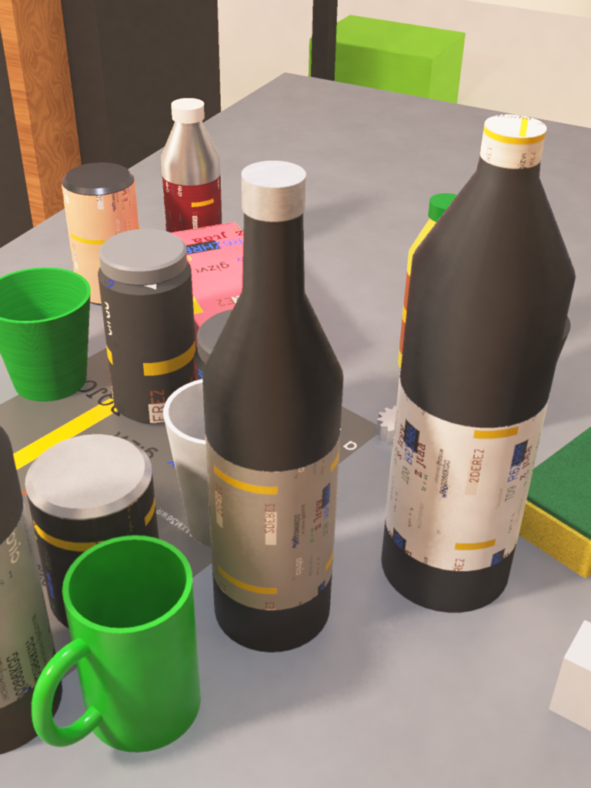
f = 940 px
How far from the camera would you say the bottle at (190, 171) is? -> 88.9 cm.
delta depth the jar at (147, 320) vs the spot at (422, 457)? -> 14.9 cm.
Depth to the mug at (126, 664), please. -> 48.4 cm.
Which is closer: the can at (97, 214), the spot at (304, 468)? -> The spot at (304, 468).
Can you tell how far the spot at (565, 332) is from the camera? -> 71.8 cm.
